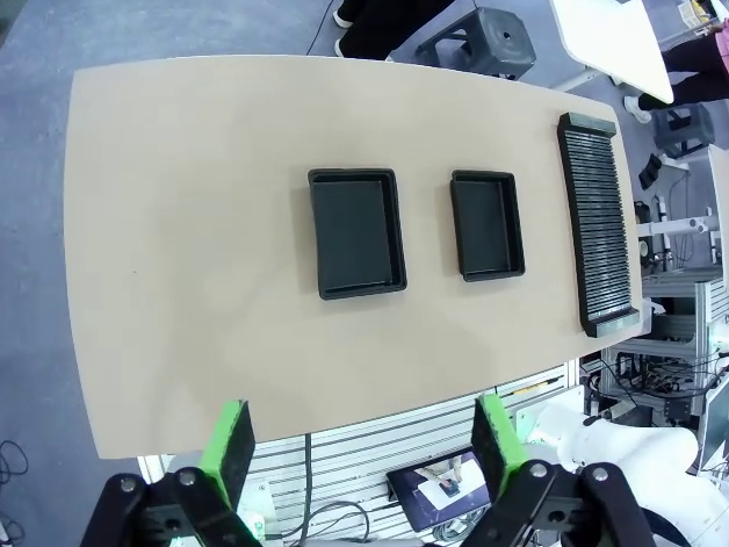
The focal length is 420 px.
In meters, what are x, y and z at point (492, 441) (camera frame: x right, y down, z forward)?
(0.041, 0.054, 0.123)

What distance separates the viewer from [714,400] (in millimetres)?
1308

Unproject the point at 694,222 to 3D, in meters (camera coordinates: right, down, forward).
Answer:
(1.361, -0.215, 1.328)

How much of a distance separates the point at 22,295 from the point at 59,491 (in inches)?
29.78

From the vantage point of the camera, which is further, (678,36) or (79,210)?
(678,36)

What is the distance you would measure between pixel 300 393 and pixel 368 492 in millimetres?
348

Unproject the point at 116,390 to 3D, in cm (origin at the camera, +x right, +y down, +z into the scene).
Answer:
(-35.6, 16.7, 51.0)

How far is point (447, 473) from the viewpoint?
2.623ft

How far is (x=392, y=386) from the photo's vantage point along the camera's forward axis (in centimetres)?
65.9

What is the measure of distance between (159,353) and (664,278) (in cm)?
243.8

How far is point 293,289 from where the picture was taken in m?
0.607

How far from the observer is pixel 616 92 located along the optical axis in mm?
2272

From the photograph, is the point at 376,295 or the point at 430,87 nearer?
the point at 376,295

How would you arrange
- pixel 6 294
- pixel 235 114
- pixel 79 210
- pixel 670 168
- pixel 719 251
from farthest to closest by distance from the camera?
1. pixel 719 251
2. pixel 670 168
3. pixel 6 294
4. pixel 235 114
5. pixel 79 210

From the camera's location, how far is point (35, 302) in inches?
45.02

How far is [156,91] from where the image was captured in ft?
1.757

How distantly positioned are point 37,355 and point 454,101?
1.518 metres

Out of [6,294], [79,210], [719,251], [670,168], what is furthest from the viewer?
[719,251]

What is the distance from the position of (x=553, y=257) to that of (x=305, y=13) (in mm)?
1434

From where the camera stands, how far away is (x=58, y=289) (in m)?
1.179

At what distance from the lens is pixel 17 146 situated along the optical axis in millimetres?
1109

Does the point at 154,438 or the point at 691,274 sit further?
the point at 691,274

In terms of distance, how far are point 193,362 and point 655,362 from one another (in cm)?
223.2
